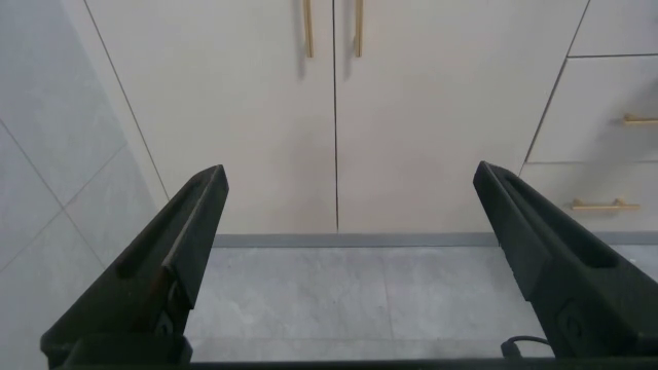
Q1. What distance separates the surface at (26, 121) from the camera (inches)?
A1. Roughly 18.0in.

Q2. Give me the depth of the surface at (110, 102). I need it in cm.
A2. Roughly 62.1cm.

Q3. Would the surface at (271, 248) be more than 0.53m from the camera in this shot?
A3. Yes.

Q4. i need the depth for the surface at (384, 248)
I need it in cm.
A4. Roughly 93.0cm.

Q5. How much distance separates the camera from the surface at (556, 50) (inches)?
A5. Roughly 21.3in.

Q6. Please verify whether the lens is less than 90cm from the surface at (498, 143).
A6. Yes.

